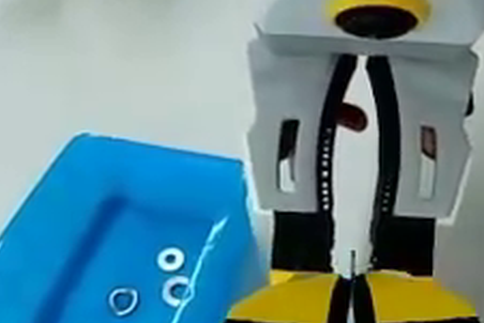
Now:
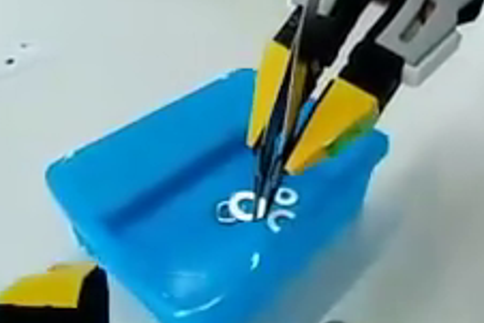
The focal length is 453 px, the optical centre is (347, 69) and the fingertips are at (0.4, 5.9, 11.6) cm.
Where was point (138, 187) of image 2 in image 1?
[32, 306]
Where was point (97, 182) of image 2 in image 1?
out of view
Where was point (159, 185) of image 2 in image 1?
[46, 296]
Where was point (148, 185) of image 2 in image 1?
[41, 297]
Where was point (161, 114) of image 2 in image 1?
[27, 211]
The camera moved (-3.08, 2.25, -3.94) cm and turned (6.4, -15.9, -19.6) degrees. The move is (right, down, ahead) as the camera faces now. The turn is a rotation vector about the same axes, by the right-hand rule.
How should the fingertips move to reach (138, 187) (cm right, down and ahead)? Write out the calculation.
Same point in image 1: (32, 306)
Lens distortion: too large to triangulate
Estimated depth ≈ 25.3 cm
Right of the camera ≈ -13.0 cm
Down from the camera ≈ 7.3 cm
Offset = (right, down, depth) − fingertips = (-13.0, 7.3, 25.3) − (0.4, 5.9, 11.6) = (-13.4, 1.4, 13.7) cm
Would closing now pinch that exact spot? no
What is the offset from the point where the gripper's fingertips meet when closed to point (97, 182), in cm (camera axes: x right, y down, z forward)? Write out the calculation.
Same point in image 1: out of view, so can't triangulate
Estimated depth ≈ 22.5 cm
Right of the camera ≈ -14.3 cm
Down from the camera ≈ 6.5 cm
Offset = (right, down, depth) − fingertips = (-14.3, 6.5, 22.5) − (0.4, 5.9, 11.6) = (-14.7, 0.6, 10.9) cm
Would closing now pinch that exact spot? no
